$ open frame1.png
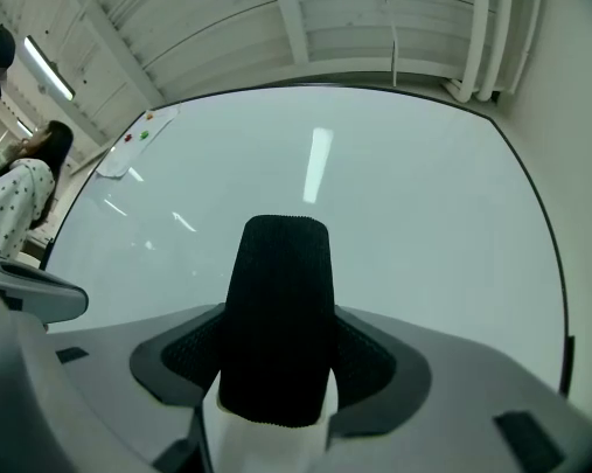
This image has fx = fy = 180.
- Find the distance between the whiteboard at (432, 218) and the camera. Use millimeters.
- Along the camera's viewing axis, the whiteboard at (432, 218) is 202 millimeters out.
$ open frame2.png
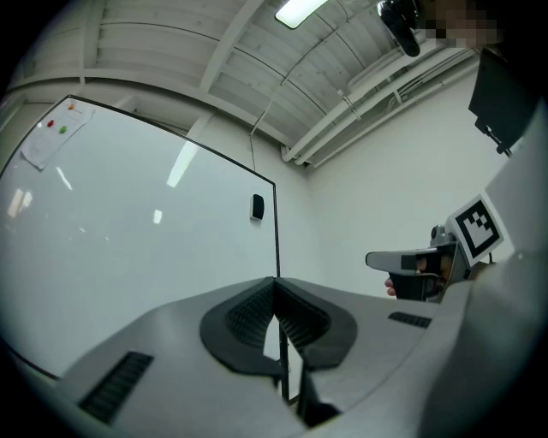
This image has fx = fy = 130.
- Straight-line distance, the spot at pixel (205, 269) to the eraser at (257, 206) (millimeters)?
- Measured in 3D, the distance from the spot at pixel (205, 269) to the eraser at (257, 206) is 321 millimeters.
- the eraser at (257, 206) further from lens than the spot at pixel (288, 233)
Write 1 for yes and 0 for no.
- 0
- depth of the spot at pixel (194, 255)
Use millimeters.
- The spot at pixel (194, 255) is at a depth of 343 millimeters.
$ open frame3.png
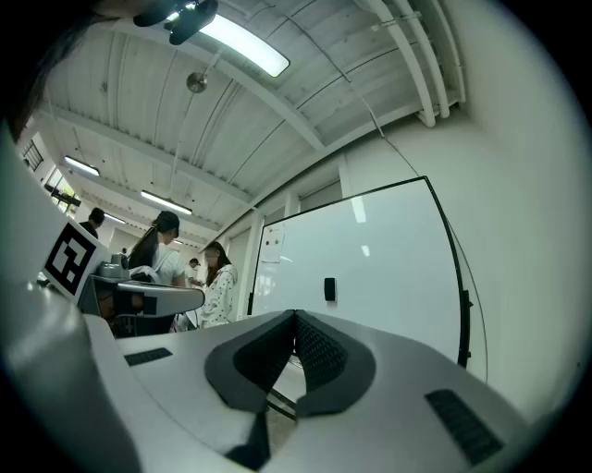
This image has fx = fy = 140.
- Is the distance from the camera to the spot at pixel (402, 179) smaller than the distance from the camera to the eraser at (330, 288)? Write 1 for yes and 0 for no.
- 0
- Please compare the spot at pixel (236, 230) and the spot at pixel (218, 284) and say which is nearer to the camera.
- In this photo, of the spot at pixel (236, 230) and the spot at pixel (218, 284), the one closer to the camera is the spot at pixel (218, 284).
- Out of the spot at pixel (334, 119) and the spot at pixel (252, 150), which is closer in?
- Measured from the camera, the closer of the spot at pixel (334, 119) and the spot at pixel (252, 150) is the spot at pixel (334, 119).
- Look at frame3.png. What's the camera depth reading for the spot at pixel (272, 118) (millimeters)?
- Measured from the camera, the spot at pixel (272, 118) is 1332 millimeters away.
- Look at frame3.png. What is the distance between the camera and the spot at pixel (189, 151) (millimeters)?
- Looking through the camera, the spot at pixel (189, 151) is about 1696 millimeters away.
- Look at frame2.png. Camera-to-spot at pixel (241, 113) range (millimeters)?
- The distance between the lens and the spot at pixel (241, 113) is 1156 millimeters.
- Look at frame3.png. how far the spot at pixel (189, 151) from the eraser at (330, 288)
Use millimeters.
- The direct distance between the spot at pixel (189, 151) and the eraser at (330, 288) works out to 2676 millimeters.
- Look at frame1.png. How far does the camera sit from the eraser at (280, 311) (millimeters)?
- Looking through the camera, the eraser at (280, 311) is about 88 millimeters away.
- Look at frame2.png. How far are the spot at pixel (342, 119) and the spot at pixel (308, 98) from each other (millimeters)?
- The straight-line distance between the spot at pixel (342, 119) and the spot at pixel (308, 98) is 468 millimeters.
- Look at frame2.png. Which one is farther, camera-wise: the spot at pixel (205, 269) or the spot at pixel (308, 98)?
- Looking at the spot at pixel (205, 269) and the spot at pixel (308, 98), the one further back is the spot at pixel (308, 98).
